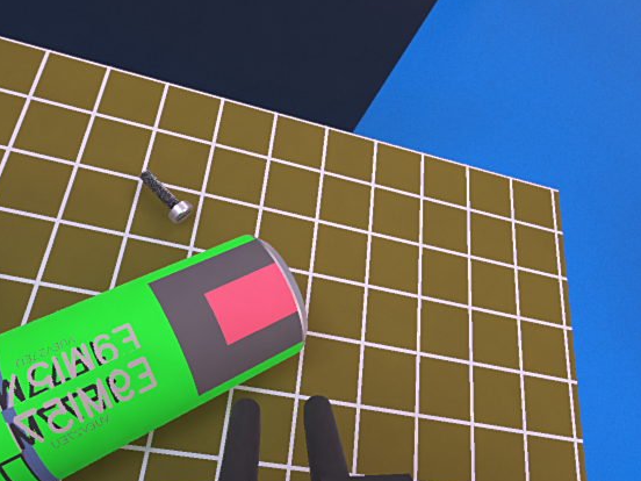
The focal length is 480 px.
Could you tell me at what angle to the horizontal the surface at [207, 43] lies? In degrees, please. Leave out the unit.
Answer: 90
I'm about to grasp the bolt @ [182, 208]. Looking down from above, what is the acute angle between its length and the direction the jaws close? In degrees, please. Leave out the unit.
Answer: 46
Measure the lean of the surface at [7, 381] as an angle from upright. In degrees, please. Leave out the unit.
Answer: 79
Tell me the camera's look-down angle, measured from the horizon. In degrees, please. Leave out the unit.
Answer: 61
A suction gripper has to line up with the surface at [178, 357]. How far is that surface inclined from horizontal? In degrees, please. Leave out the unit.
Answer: 22
